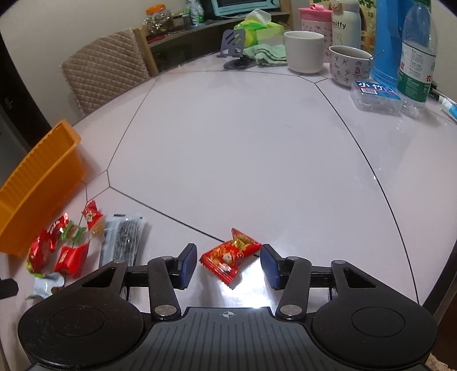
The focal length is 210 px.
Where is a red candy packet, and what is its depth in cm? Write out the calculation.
Location: (219, 260)
Edge pixels: (213, 273), (245, 235)
Size in the image = √((245 − 213)² + (273 − 235)²) = 50 px
Actual size ≈ 4.3 cm
Depth = focal length × actual size ÷ size in the image = 210 × 4.3 ÷ 50 = 18.1 cm
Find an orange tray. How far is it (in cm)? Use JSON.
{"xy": [54, 152], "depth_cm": 36.0}
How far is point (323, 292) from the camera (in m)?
0.147
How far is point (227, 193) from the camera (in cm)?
23.3
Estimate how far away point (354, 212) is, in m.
0.189
